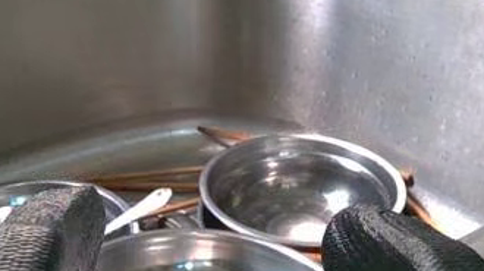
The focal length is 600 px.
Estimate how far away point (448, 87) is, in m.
0.446
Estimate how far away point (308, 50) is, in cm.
54.5
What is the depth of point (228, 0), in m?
0.563
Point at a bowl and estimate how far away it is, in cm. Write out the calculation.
Position in the image: (276, 188)
Edge pixels: (200, 191), (405, 191)
Apparent span = 405 − 200 = 205 px
Actual span ≈ 15.6 cm
Depth = focal length × actual span / apparent span = 600 × 15.6 / 205 = 45.7 cm
